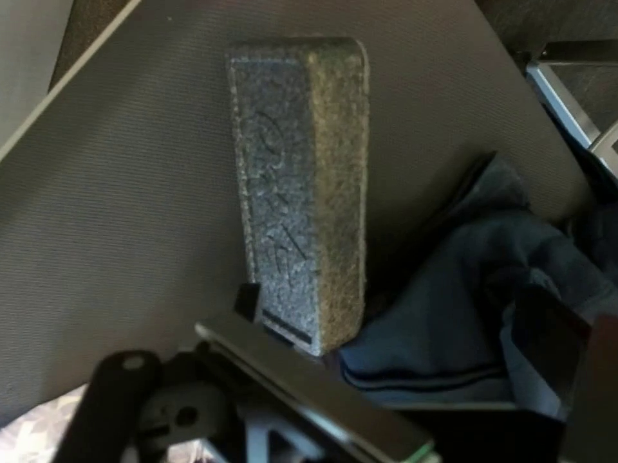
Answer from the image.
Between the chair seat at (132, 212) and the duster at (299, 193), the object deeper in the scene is the chair seat.
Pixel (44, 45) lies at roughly 0.76 meters from the camera.
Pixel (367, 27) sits 0.21 meters from the camera.
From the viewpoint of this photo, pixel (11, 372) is 0.23 meters away.
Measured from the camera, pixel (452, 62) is 0.22 meters away.
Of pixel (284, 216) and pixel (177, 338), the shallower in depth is pixel (284, 216).
